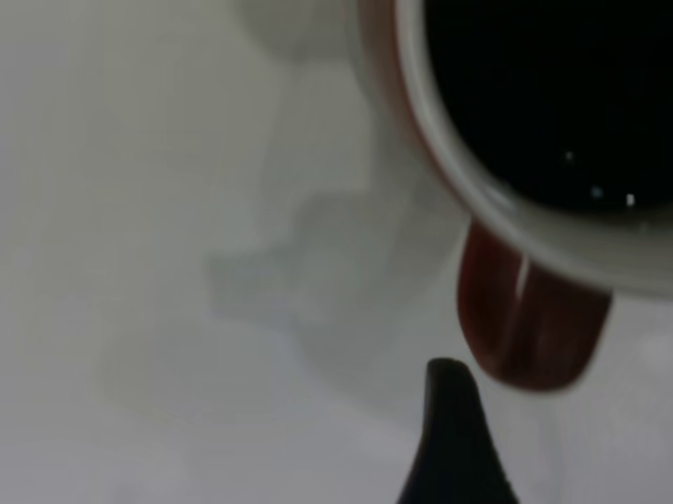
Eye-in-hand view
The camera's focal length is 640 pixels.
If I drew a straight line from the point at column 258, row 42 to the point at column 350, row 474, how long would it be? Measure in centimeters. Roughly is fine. 16 centimeters.
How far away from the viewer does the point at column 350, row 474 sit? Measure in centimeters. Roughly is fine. 25 centimeters.
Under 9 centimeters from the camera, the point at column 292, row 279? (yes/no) No.
